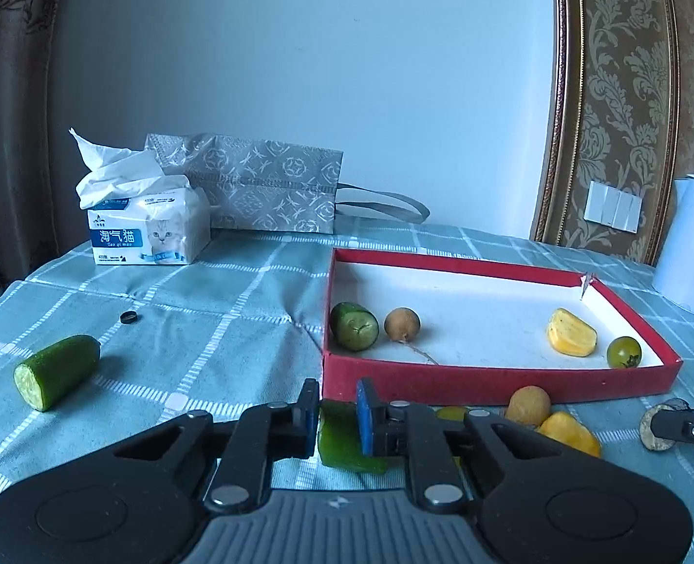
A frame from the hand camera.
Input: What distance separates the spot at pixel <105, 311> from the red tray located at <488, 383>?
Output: 12.3 in.
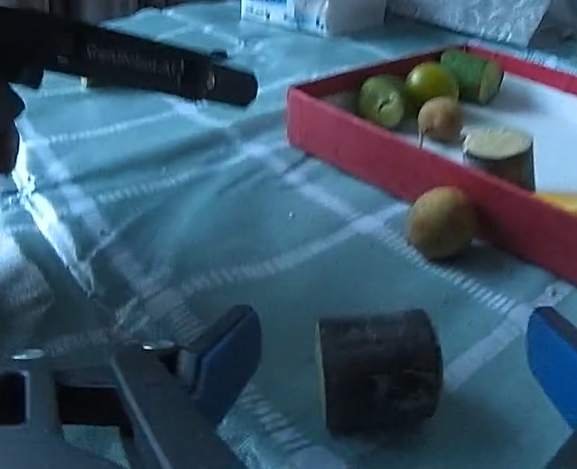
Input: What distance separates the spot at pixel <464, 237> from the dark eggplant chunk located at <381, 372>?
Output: 4.0 in.
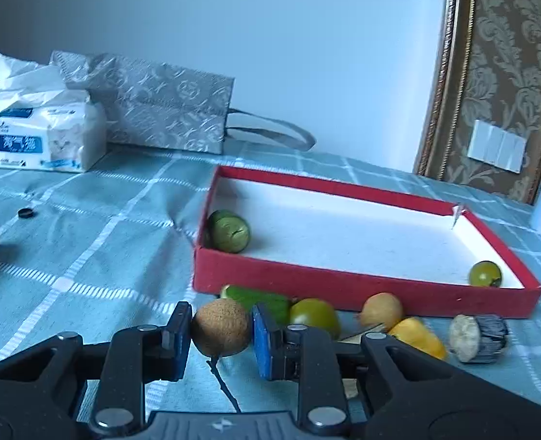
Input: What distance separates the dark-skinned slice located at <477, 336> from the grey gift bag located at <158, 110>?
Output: 19.0 in.
